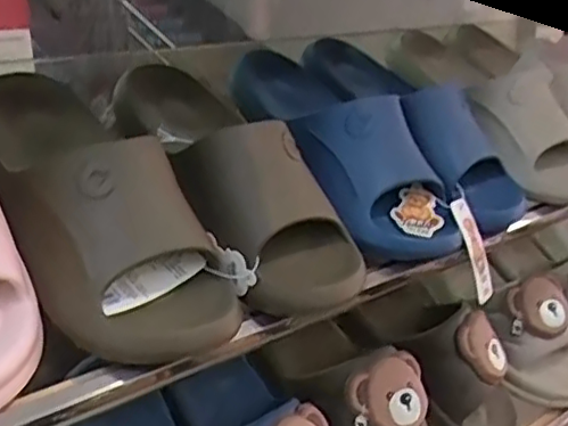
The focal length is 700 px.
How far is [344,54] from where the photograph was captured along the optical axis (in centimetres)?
70.8

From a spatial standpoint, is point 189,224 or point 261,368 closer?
point 189,224

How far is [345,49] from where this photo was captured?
2.317ft

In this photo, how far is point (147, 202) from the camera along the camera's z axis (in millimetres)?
434

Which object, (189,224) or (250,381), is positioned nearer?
(189,224)

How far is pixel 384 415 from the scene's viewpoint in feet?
2.04

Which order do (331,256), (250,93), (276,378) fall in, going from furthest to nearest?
(276,378) → (250,93) → (331,256)

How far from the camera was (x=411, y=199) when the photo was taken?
0.57m

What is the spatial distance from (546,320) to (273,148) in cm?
46.9

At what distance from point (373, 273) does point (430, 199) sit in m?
0.09

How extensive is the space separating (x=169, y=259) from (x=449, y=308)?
0.47m

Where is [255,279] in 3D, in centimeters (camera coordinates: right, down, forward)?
(-1.8, 4.1, 43.6)

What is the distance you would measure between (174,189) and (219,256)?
0.05 meters

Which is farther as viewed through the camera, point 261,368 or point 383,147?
point 261,368

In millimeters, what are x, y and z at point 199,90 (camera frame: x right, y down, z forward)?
(-69, -101, 575)

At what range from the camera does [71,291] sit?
0.39m

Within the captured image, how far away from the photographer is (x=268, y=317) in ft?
1.46

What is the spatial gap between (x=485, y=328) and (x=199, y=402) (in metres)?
0.31

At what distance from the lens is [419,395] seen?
65.1cm

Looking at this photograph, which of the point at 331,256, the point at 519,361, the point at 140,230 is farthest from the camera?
the point at 519,361

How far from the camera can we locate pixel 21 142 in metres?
0.46

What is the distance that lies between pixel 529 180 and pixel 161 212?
36.7 centimetres

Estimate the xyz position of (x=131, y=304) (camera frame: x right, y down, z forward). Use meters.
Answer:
(-0.090, 0.054, 0.409)
